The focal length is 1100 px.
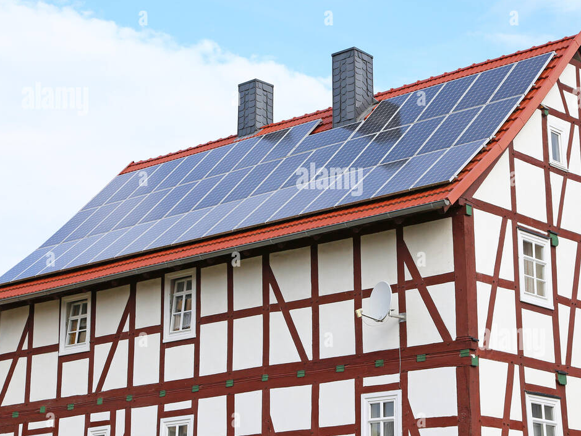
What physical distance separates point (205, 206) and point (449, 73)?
6157 millimetres

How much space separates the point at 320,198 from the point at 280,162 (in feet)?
11.7

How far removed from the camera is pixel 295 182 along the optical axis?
75.2ft

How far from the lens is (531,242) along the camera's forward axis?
20.5m

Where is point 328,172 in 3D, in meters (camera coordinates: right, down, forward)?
(0.77, -0.92, 22.37)

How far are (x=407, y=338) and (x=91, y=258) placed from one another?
29.2 ft

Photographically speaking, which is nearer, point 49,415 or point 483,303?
point 483,303

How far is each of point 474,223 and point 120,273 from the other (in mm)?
7953

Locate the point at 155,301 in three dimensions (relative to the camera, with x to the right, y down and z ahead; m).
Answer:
(-2.83, 1.75, 23.19)

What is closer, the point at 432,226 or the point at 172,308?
the point at 432,226

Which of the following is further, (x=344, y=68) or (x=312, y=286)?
(x=344, y=68)

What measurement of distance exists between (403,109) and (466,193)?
5041 mm

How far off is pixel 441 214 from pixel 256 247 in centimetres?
392

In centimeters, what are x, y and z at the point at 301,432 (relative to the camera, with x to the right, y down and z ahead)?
(21, 388, 1991)

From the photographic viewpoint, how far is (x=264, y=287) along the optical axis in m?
21.3

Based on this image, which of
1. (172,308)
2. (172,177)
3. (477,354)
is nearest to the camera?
(477,354)

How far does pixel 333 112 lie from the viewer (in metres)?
24.9

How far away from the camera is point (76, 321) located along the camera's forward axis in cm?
2469

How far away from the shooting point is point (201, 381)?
71.5ft

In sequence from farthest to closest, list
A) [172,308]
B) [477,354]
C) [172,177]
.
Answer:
[172,177], [172,308], [477,354]

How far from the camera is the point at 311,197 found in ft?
70.5

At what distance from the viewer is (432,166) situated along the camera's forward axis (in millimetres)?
19742

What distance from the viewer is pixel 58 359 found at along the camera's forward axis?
24.5 meters
